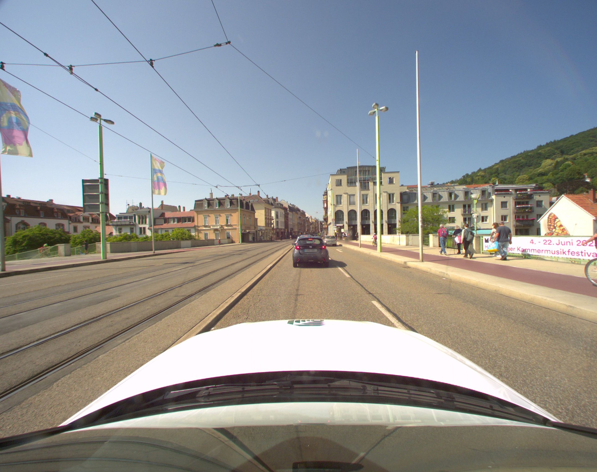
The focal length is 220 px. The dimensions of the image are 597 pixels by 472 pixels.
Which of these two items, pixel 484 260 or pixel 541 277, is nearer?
pixel 541 277

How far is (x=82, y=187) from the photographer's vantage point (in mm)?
17134

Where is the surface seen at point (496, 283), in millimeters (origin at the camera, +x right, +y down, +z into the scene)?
(5065, 1256, 5854)

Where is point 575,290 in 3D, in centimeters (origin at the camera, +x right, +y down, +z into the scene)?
(597, 120, 490)

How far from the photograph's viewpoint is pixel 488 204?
46.5m

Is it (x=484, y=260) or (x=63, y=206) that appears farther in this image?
(x=63, y=206)

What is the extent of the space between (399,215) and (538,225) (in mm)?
26935

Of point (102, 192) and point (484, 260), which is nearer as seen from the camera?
point (484, 260)

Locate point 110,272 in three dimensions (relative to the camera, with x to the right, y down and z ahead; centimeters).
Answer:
(-940, 180, 1092)

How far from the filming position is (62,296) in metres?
5.99

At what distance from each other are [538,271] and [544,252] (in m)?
3.74

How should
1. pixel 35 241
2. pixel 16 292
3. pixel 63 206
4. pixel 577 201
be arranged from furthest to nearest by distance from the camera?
1. pixel 63 206
2. pixel 35 241
3. pixel 577 201
4. pixel 16 292

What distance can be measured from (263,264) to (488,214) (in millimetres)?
53853

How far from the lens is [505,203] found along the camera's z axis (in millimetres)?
45471

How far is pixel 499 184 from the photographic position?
5004 cm

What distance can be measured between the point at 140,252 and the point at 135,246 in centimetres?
238

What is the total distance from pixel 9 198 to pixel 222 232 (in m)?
62.5

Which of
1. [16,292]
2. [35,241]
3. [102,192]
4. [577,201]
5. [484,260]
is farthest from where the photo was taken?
[35,241]

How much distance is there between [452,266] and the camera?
28.8 feet

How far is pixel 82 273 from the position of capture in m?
11.0

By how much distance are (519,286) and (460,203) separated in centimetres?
5102

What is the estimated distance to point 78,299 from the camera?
18.3 ft

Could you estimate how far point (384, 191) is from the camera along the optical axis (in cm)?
4847
